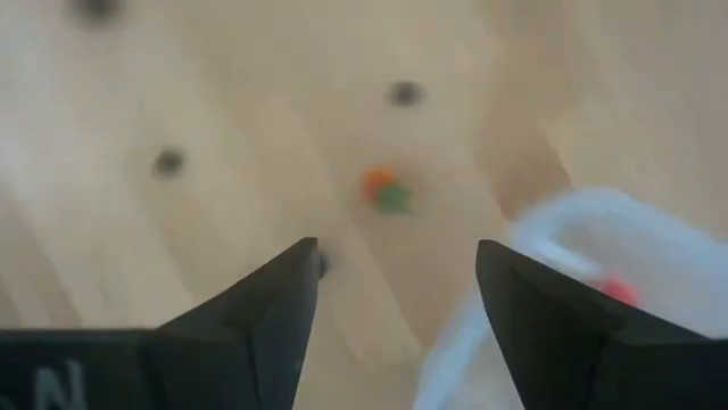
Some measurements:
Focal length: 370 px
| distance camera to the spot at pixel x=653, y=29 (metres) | 0.232 |
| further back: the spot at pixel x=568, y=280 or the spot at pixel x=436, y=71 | spot at pixel x=436, y=71 |
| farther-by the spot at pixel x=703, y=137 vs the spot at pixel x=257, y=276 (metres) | 0.150 |
